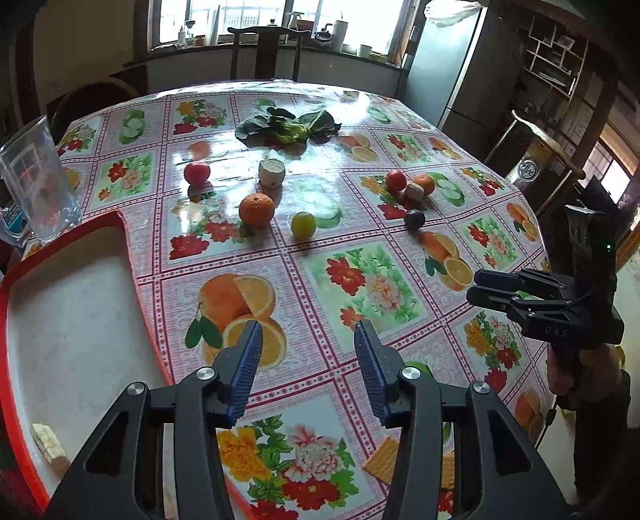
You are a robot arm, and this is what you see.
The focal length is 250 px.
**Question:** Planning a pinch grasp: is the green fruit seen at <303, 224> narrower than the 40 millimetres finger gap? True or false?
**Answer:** true

